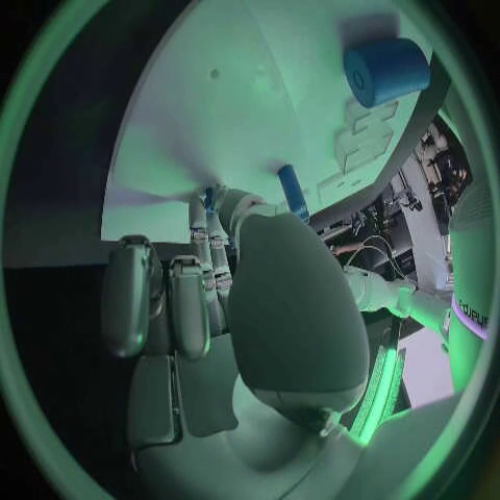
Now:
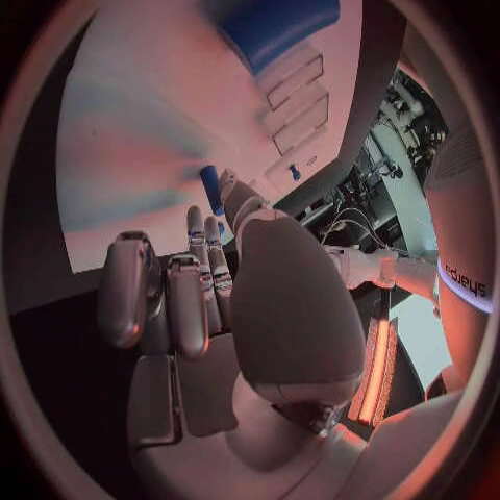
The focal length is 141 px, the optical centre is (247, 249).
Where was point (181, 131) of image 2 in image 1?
[281, 123]
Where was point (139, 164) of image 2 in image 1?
[231, 136]
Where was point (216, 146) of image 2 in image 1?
[298, 148]
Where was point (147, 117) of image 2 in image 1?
[263, 92]
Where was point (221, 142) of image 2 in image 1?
[303, 146]
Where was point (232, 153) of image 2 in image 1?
[306, 159]
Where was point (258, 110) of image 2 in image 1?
[339, 129]
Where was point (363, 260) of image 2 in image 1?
[383, 287]
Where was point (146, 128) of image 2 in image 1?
[257, 103]
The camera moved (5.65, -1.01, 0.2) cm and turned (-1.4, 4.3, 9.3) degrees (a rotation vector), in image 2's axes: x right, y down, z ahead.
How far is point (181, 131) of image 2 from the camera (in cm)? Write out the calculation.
In image 1: (281, 123)
Lens distortion: too large to triangulate
Depth by eye ≈ 8.6 cm
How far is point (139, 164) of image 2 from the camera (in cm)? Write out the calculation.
In image 1: (231, 136)
Lens distortion: too large to triangulate
Depth by eye ≈ 8.3 cm
